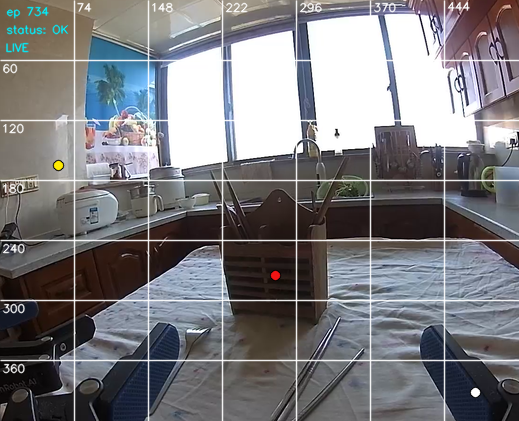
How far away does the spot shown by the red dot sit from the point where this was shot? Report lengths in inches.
15.5 inches
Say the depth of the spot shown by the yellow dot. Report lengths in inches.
56.4 inches
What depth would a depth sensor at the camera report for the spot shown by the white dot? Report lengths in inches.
2.0 inches
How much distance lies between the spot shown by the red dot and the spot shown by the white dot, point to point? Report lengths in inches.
13.7 inches
